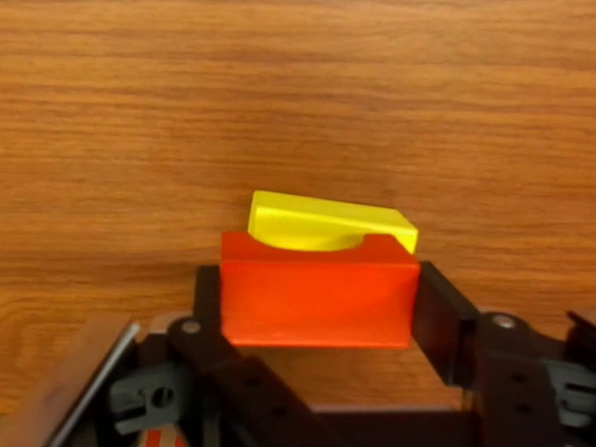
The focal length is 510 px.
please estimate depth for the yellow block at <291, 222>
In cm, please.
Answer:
19.8cm
